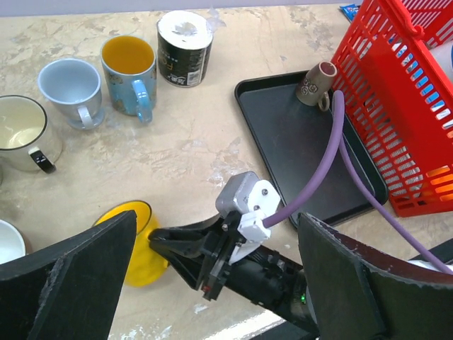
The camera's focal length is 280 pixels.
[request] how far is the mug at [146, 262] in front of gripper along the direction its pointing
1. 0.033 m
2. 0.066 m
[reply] 2.
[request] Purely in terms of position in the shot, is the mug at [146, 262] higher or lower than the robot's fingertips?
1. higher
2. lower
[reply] 2.
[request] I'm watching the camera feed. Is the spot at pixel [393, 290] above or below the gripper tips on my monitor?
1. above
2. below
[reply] 2.
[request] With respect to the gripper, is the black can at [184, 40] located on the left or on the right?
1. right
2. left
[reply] 2.
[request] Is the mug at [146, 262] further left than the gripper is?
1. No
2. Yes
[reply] 2.
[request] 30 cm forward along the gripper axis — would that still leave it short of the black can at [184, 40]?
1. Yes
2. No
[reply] 1.
